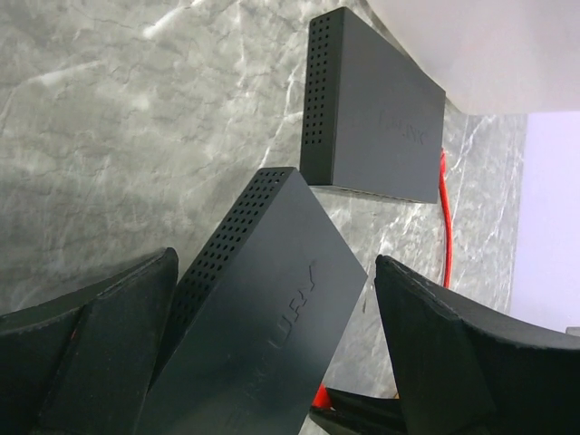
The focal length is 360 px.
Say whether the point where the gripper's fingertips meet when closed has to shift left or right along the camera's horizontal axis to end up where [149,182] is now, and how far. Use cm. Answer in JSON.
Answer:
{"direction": "left", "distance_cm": 5.1}

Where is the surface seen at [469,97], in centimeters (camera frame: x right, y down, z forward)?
(17.8, -12.0, 34.6)

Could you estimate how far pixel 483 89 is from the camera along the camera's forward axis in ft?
1.045

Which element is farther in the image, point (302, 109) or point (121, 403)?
point (302, 109)

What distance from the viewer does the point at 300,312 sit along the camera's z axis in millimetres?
178

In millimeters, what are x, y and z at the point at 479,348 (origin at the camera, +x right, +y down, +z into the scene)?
(37, 25, 68)

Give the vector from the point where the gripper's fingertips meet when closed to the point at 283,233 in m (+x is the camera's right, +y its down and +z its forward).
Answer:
(0.003, -0.011, 0.015)

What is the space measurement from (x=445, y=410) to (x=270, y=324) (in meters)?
0.092

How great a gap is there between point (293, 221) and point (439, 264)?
284 millimetres

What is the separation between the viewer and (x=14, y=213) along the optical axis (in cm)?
11.2

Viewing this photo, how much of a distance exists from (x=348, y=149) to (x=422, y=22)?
0.119 meters

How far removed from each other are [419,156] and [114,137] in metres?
0.222

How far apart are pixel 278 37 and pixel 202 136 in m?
0.077

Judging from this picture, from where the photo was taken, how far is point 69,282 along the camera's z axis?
0.410 feet

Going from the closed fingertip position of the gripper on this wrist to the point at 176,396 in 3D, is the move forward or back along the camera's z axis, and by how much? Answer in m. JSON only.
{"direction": "back", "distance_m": 0.019}

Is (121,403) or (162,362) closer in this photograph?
(121,403)

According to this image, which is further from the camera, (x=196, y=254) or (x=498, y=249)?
(x=498, y=249)

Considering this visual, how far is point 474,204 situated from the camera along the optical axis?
1.573 ft

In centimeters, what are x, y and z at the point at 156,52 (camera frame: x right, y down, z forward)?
(-5.4, -6.8, 14.3)

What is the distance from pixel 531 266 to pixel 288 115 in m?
0.730

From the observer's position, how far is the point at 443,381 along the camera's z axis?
83mm

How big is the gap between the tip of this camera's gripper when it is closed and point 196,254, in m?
0.039

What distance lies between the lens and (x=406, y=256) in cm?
33.0

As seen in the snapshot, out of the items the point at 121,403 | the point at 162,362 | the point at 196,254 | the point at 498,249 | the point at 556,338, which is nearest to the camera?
the point at 556,338

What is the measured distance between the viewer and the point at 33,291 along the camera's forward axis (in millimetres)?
117

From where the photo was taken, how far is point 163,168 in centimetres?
14.8

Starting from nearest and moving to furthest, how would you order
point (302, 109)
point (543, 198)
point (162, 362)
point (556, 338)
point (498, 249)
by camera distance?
point (556, 338) → point (162, 362) → point (302, 109) → point (498, 249) → point (543, 198)
